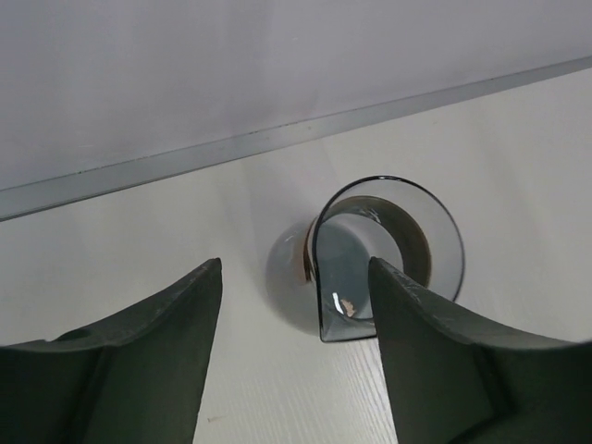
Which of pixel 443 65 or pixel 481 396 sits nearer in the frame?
pixel 481 396

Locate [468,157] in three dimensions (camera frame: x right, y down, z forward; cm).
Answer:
(15.3, -6.1, 32.5)

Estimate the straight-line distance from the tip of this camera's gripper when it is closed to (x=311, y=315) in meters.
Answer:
0.131

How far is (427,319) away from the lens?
0.086 meters

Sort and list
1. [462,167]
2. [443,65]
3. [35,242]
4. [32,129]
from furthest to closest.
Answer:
[462,167] → [443,65] → [35,242] → [32,129]

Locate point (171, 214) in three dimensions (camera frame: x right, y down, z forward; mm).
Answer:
(-95, -8, 269)

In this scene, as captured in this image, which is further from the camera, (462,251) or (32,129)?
(462,251)

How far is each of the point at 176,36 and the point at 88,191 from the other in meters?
0.146

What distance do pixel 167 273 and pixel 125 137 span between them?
97mm

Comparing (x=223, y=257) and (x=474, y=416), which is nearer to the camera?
(x=474, y=416)

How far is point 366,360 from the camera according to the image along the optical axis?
0.270 meters

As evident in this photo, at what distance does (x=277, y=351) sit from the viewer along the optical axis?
0.261m

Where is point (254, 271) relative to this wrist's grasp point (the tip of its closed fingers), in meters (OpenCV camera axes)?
(-0.031, 0.017, 0.121)

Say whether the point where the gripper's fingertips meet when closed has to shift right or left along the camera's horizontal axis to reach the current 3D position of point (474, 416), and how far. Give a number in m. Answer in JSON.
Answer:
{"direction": "right", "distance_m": 0.034}

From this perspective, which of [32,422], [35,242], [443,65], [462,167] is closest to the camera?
[32,422]

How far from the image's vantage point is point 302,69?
0.233 meters

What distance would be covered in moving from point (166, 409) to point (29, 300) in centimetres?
21.3

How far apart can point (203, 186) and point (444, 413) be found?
0.238m

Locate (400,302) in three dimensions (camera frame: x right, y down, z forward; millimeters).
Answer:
(30, 23, 107)

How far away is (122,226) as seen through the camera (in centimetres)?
26.2

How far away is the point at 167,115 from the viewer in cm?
22.8

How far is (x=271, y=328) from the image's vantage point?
26.4 centimetres

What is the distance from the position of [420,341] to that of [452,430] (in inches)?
0.81

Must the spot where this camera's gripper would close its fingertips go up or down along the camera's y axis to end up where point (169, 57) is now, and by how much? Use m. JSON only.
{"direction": "up", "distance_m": 0.105}

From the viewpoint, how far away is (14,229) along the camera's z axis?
0.817 feet

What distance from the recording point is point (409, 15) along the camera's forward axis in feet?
0.715
